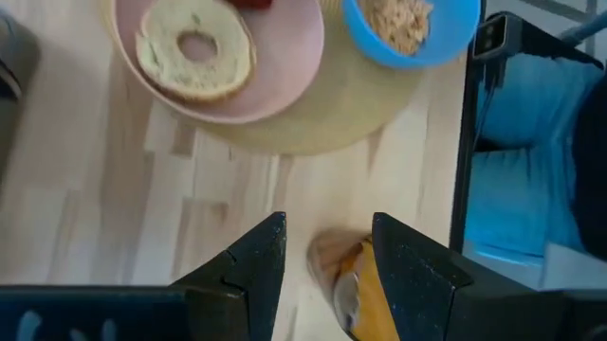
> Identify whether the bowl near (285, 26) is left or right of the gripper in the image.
left
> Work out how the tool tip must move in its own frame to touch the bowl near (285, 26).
1.3 inches to the left, 3.6 inches up and 10.7 inches forward
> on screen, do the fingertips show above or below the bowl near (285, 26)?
below
